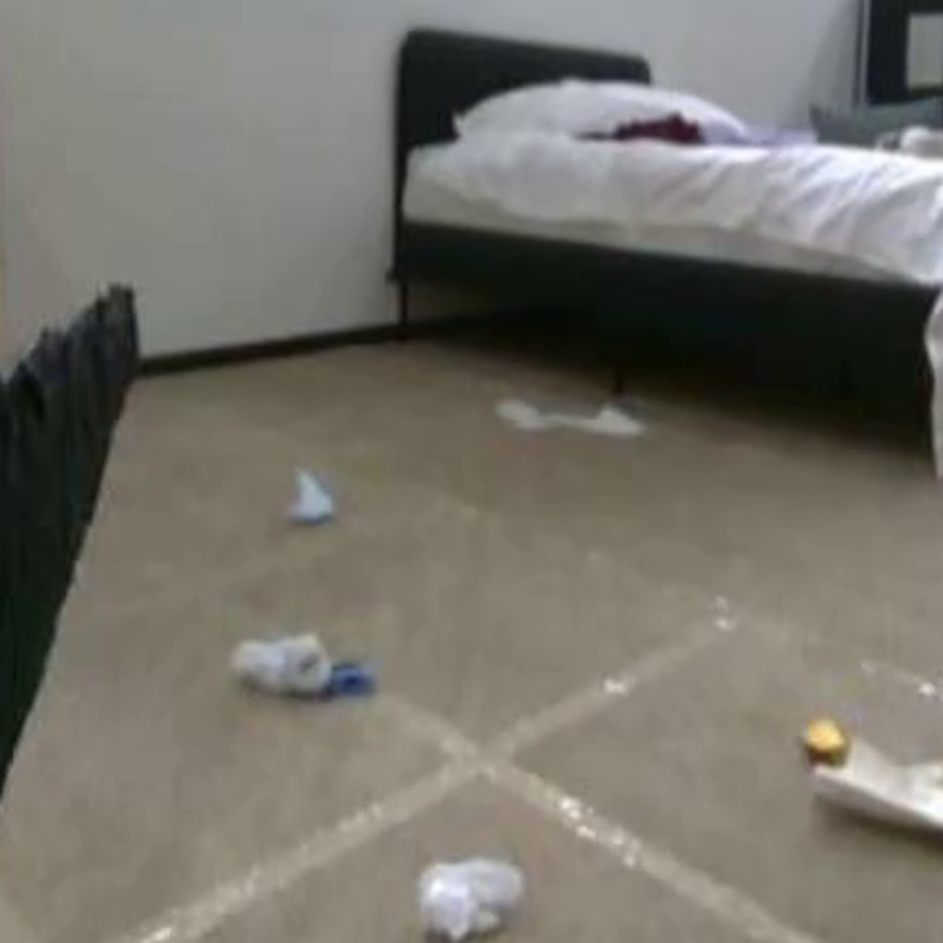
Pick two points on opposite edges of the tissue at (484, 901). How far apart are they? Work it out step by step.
True size ≈ 10.1 cm
Edge pixels: (418, 901), (520, 901)
Size in pixels = 520 - 418 = 102 px
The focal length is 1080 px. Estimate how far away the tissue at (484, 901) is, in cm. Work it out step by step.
Depth = focal length · true size / size in pixels = 1080 · 10.1 / 102 = 106.9 cm
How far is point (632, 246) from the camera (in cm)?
307.2
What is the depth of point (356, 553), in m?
1.934
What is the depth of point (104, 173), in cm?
300.3
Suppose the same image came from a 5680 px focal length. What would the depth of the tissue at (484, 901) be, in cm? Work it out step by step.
Depth = focal length · true size / size in pixels = 5680 · 10.1 / 102 = 562.4 cm
